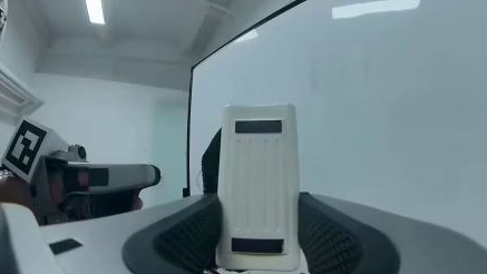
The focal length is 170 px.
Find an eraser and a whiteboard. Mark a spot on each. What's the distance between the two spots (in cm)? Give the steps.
Eraser: pixel (259, 164), depth ≈ 11.1 cm
Whiteboard: pixel (399, 120), depth ≈ 26.9 cm
Gap across the image ≈ 27.2 cm
Depth gap = 26.9 - 11.1 = 15.8 cm
Straight-line distance = √(gap across the image² + depth gap²) = √(27.2² + 15.8²) = 31.5 cm
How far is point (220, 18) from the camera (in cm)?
237.3
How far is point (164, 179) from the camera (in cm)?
232.2
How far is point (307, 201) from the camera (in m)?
0.097
